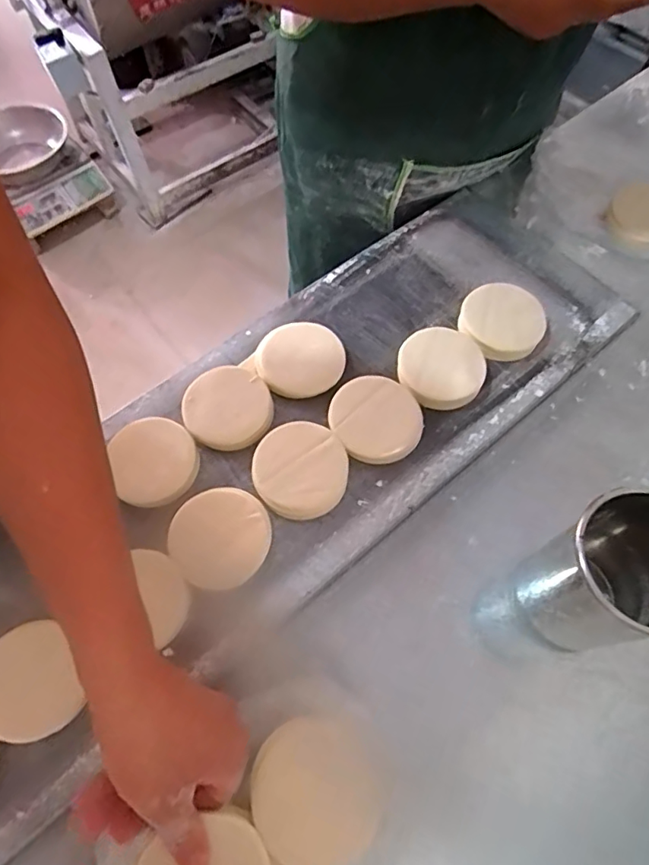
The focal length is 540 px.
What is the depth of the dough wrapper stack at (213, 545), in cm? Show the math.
Opposite edges: (167, 539), (272, 539)
Actual size ≈ 9.2 cm
Size in pixels = 272 − 167 = 105 px
Distance = focal length × actual size / size in pixels = 540 × 9.2 / 105 = 47.3 cm
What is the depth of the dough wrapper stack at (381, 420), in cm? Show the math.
Opposite edges: (327, 421), (423, 421)
Actual size ≈ 9.1 cm
Size in pixels = 423 − 327 = 96 px
Distance = focal length × actual size / size in pixels = 540 × 9.1 / 96 = 51.2 cm
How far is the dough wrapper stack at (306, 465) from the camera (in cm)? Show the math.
Opposite edges: (299, 421), (299, 521)
Actual size ≈ 9.2 cm
Size in pixels = 521 − 421 = 100 px
Distance = focal length × actual size / size in pixels = 540 × 9.2 / 100 = 49.7 cm
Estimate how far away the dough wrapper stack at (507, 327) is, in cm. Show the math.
Opposite edges: (457, 322), (547, 322)
Actual size ≈ 9.4 cm
Size in pixels = 547 − 457 = 90 px
Distance = focal length × actual size / size in pixels = 540 × 9.4 / 90 = 56.4 cm
